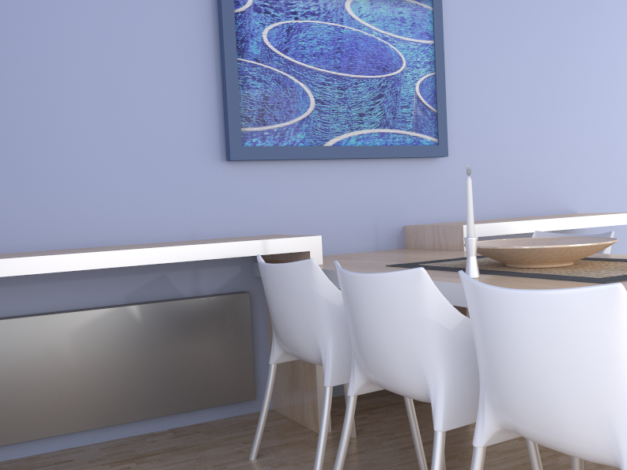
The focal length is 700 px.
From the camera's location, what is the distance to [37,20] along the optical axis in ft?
9.29

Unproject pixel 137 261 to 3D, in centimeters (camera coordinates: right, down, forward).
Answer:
(-65, 10, 257)

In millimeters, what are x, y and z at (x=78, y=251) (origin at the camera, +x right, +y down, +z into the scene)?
(-884, 62, 2607)

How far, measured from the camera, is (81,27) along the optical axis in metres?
2.92

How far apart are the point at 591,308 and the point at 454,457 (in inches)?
58.1

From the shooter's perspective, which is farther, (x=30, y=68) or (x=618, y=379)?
(x=30, y=68)

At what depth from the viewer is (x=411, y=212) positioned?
3749 mm

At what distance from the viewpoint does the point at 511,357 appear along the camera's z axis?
1.48 meters

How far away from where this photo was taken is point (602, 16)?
4.44 metres

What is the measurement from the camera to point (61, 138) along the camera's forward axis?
2880 mm

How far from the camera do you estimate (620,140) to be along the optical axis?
14.9 ft

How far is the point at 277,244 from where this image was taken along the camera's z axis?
2857 millimetres

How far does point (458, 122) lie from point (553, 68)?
804mm

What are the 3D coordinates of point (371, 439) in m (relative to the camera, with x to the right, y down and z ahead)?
(0.24, 0.84, 2.86)

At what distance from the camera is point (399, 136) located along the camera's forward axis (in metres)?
3.62

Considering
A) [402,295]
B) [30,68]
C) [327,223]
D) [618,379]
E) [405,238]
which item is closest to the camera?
[618,379]

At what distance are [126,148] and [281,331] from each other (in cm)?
112

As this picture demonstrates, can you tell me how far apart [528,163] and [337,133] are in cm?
134

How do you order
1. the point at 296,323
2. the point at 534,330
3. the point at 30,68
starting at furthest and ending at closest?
the point at 30,68
the point at 296,323
the point at 534,330

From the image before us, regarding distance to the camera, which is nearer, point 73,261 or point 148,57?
point 73,261

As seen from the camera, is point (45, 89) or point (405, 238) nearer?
point (45, 89)

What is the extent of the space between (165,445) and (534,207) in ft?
8.30

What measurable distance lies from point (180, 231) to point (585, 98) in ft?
8.88
